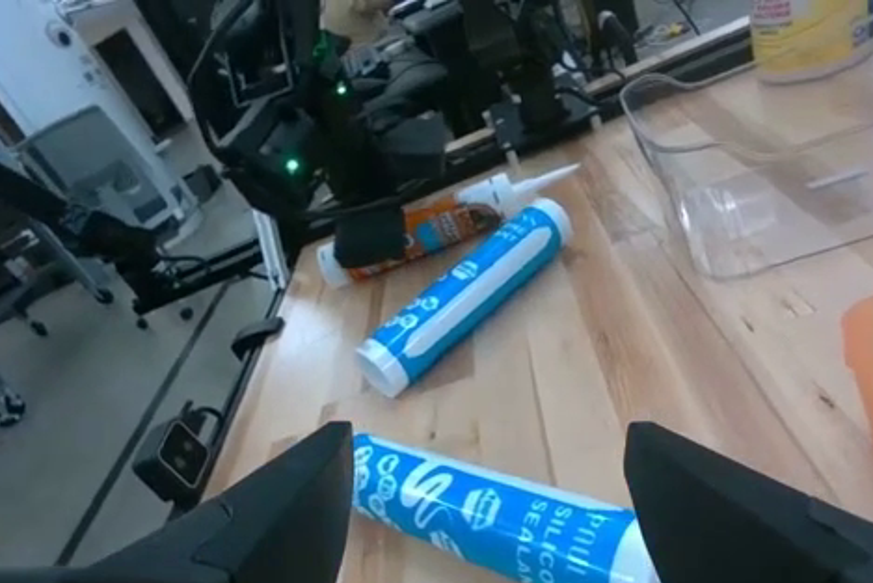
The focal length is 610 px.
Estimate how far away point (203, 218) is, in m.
3.716
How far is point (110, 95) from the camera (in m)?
4.029
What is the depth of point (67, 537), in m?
2.061
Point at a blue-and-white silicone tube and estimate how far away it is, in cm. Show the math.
Position in the image: (533, 531)
Opposite edges: (497, 572), (535, 482)
Span in pixels = √((535 - 497)² + (572 - 482)²) = 98 px
True span ≈ 4.4 cm
Distance = focal length · true span / span in pixels = 610 · 4.4 / 98 = 27.4 cm
